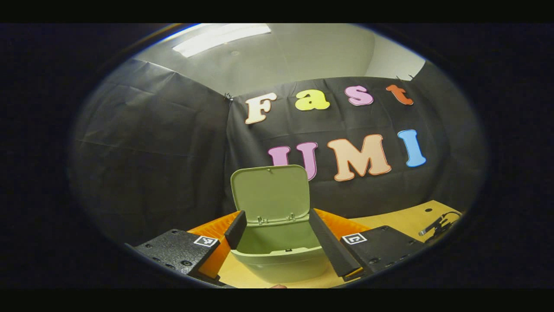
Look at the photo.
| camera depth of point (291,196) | 34 centimetres |
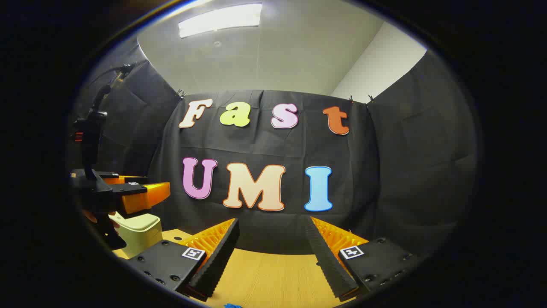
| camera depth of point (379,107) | 75 centimetres |
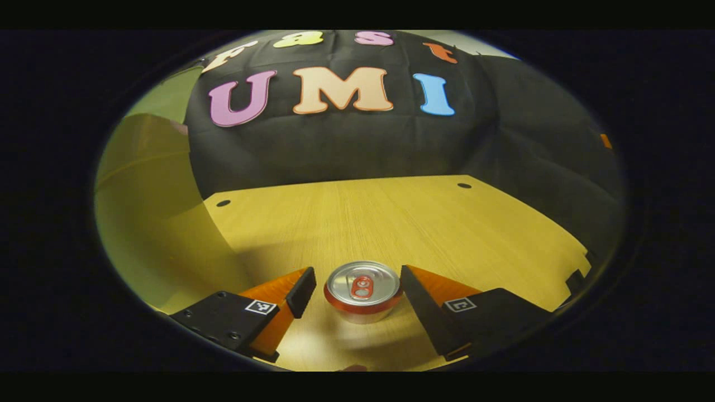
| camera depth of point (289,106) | 51 centimetres |
